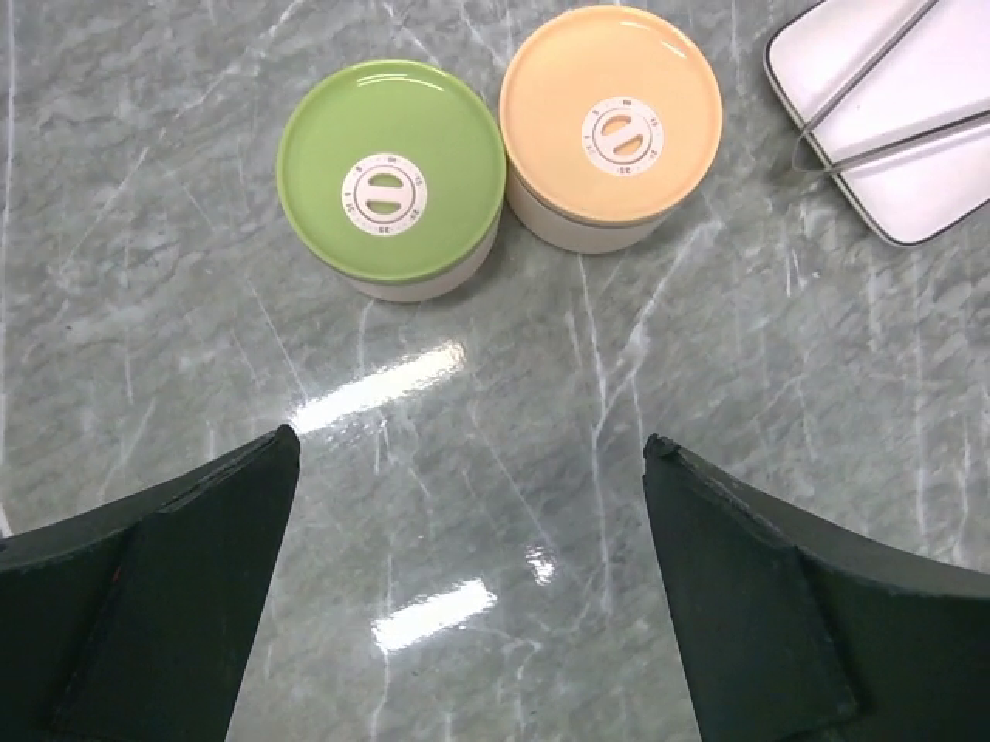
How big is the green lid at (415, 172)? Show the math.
Actual size ≈ 11.3 cm
Edges: (277, 172), (505, 172)
Apparent size = 505 - 277 = 228 px
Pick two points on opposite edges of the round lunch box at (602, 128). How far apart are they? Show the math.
Actual size ≈ 11.2 cm
Edges: (504, 138), (721, 116)
Apparent size = √((721 - 504)² + (138 - 116)²) = 218 px
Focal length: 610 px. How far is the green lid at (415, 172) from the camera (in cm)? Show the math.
Depth = focal length × actual size / apparent size = 610 × 11.3 / 228 = 30.2 cm
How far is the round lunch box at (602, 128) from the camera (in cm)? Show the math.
Depth = focal length × actual size / apparent size = 610 × 11.2 / 218 = 31.3 cm
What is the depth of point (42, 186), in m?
0.37
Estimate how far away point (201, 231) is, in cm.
37.0
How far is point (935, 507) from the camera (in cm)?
37.0
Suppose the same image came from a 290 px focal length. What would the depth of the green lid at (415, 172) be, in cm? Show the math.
Depth = focal length × actual size / apparent size = 290 × 11.3 / 228 = 14.4 cm
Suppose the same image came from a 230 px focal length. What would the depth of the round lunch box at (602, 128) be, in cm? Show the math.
Depth = focal length × actual size / apparent size = 230 × 11.2 / 218 = 11.8 cm
